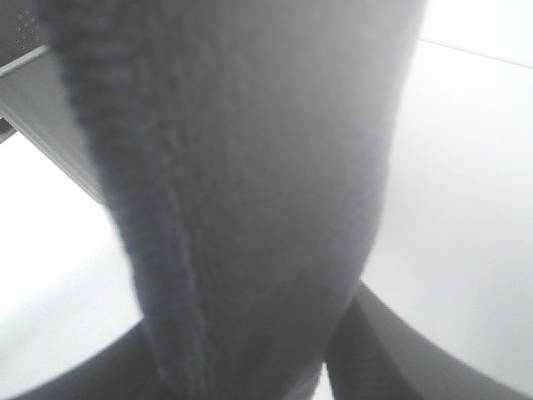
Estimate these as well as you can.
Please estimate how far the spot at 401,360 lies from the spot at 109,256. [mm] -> 402 mm.
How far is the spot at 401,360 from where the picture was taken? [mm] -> 71 mm.
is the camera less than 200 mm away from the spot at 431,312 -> Nope.
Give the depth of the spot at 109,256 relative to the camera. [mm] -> 427 mm.
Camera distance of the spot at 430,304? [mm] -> 317 mm.
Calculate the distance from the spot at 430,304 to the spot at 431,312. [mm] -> 6 mm.
